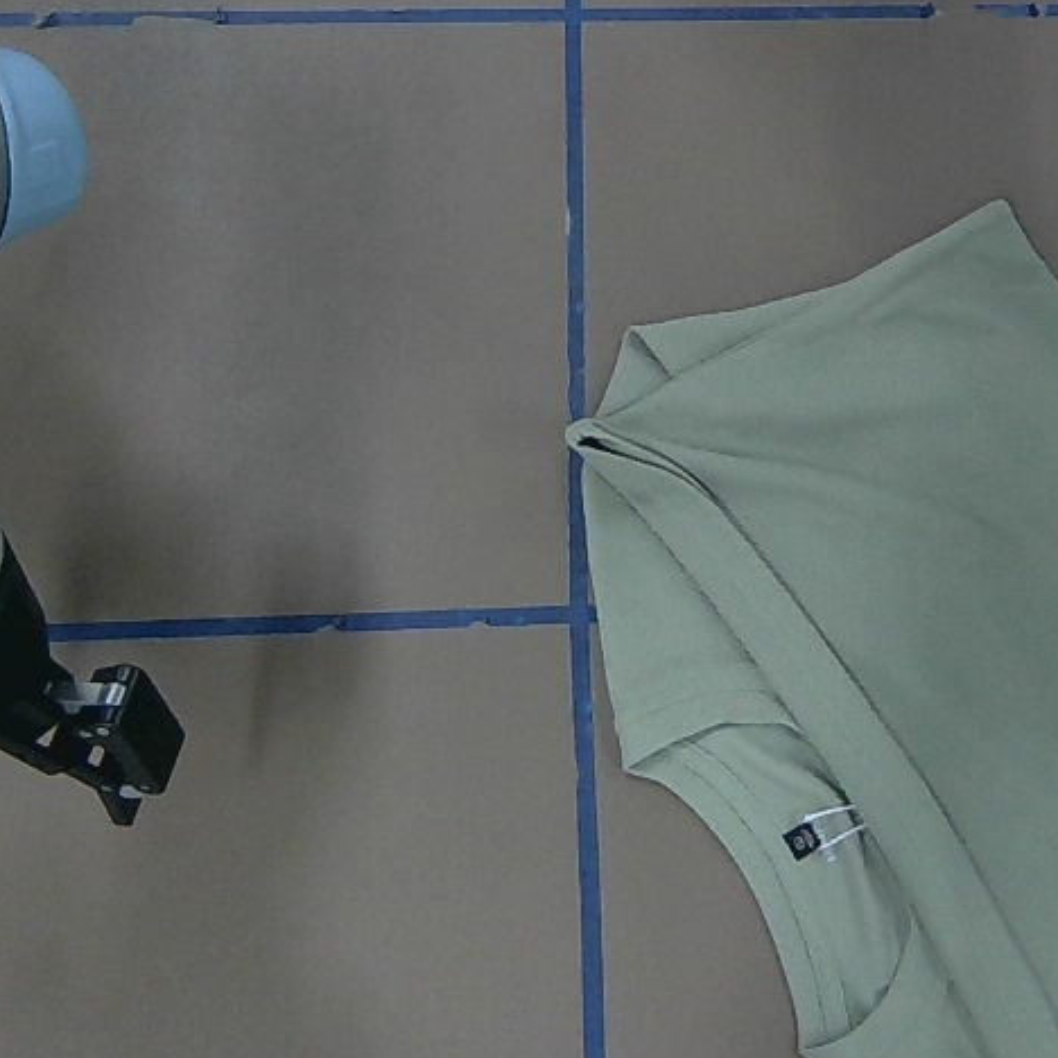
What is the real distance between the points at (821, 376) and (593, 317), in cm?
14.0
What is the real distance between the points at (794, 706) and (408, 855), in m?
0.208
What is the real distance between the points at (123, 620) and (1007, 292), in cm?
52.6
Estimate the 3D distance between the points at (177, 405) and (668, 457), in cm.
27.9
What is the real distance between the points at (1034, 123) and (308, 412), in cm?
47.8
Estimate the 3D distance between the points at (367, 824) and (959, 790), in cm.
30.1
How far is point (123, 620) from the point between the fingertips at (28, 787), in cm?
14.6
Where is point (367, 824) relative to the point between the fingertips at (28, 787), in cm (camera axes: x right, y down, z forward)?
13.0, 4.1, 9.6
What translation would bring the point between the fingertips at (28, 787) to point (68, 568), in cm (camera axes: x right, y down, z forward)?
-4.0, -8.2, 14.7
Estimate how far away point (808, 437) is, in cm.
87.1
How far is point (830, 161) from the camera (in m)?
0.965
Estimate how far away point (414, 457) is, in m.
0.870
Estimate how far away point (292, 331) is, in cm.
89.5
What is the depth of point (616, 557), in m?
0.839
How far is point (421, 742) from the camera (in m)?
0.806
